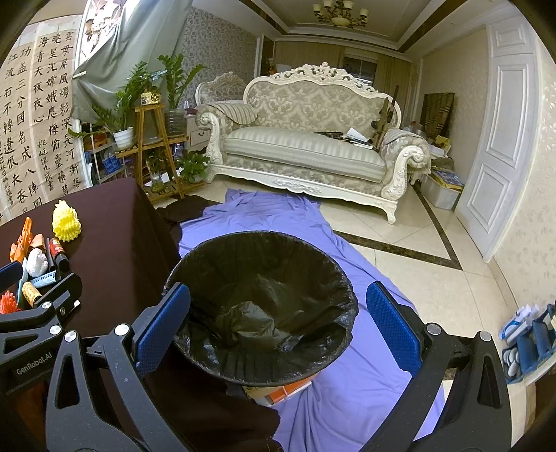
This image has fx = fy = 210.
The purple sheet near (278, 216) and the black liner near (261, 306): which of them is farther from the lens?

That's the purple sheet.

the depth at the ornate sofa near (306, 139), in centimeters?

Around 147.2cm.

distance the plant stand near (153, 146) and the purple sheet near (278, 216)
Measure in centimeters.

Estimated: 100.3cm.

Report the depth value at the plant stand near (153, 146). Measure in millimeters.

Roughly 1208mm from the viewpoint.

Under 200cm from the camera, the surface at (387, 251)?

yes

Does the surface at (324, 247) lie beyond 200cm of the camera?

no

